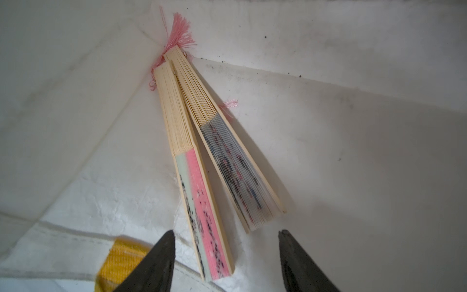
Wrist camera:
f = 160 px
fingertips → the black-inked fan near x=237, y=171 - 6.8 cm.
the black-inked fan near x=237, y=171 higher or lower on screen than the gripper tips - Higher.
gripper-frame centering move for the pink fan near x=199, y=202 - Left by 2.8 cm and down by 2.4 cm.
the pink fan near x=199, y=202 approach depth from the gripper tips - 5.2 cm.
